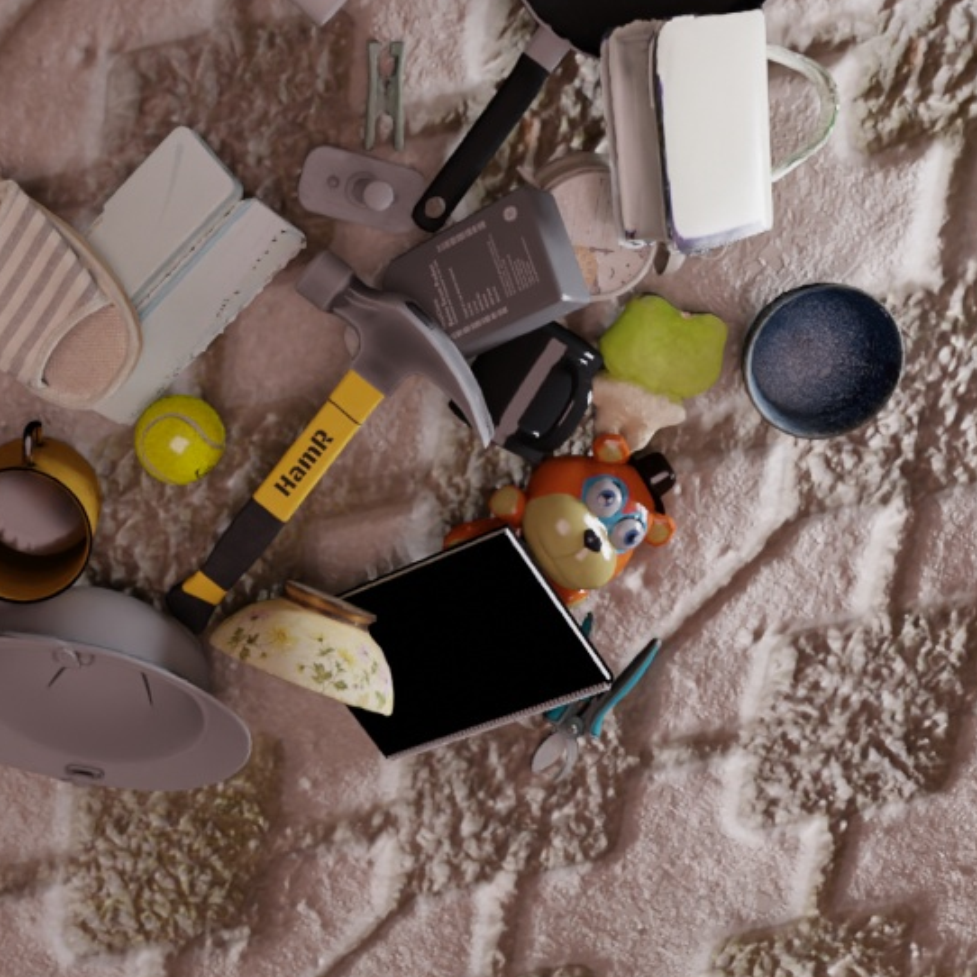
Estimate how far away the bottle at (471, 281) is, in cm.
114.7
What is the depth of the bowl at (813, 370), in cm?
119.4
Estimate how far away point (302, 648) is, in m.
1.17
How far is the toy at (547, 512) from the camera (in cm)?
122.1
